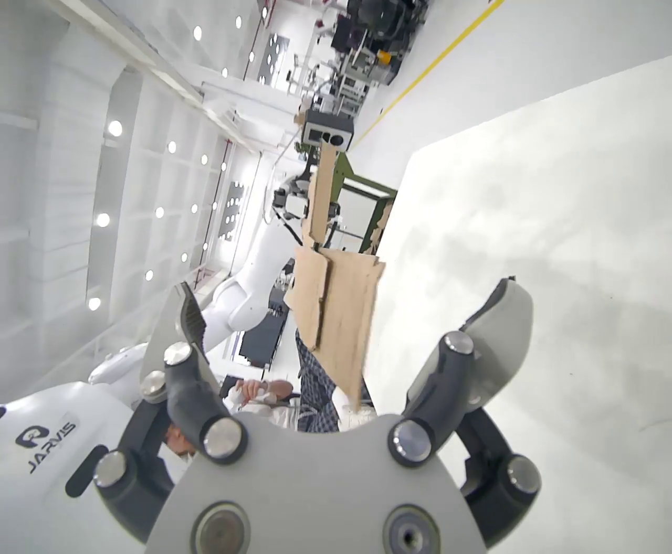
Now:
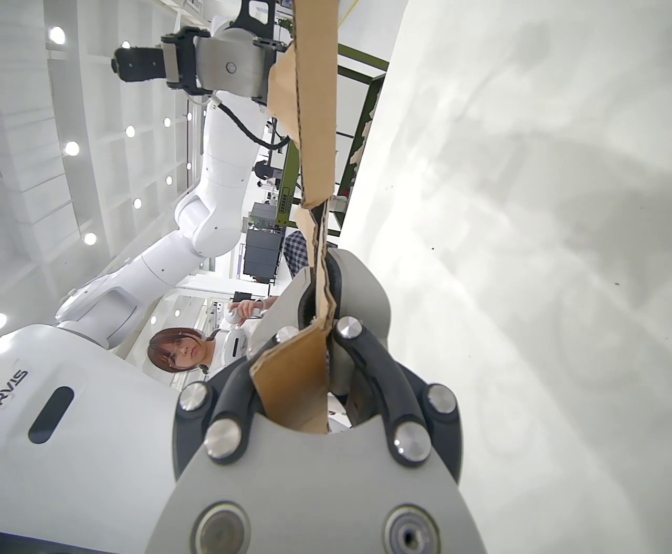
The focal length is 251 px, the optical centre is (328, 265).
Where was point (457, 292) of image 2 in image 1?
hidden
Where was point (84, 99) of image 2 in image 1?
[125, 182]
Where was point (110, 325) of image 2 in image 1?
[137, 390]
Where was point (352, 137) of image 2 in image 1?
[361, 238]
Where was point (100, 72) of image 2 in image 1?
[144, 162]
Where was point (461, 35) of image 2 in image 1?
[449, 186]
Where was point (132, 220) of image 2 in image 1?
[139, 290]
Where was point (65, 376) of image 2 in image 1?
[104, 436]
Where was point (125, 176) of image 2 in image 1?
[145, 249]
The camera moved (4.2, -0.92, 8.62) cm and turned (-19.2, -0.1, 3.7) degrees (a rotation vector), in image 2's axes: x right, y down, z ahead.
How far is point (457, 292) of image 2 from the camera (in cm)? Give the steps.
Same point in image 1: hidden, so can't triangulate
Estimated depth ~ 27.4 cm
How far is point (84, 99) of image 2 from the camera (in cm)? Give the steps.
Same point in image 1: (125, 182)
Lens distortion: too large to triangulate
Estimated depth ~ 314.6 cm
